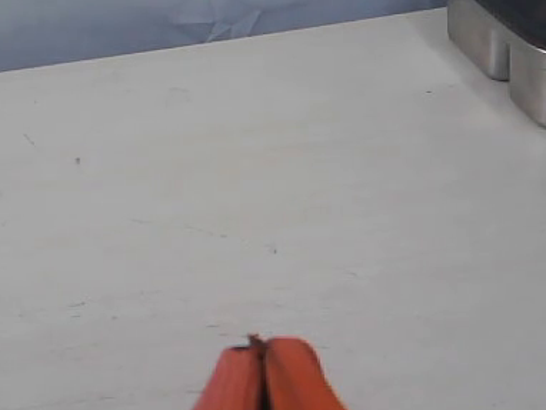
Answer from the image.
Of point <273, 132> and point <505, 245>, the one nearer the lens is point <505, 245>.
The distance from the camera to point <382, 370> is 13.4in.
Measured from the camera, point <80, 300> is 15.7in away.
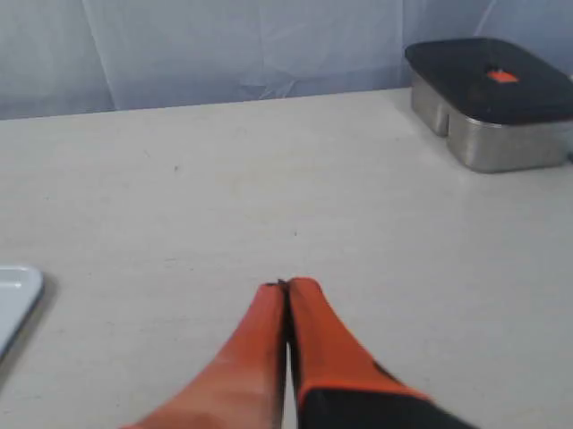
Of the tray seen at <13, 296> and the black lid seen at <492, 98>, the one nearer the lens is the tray.
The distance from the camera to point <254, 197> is 18.5in.
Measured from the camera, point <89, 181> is 20.0in away.
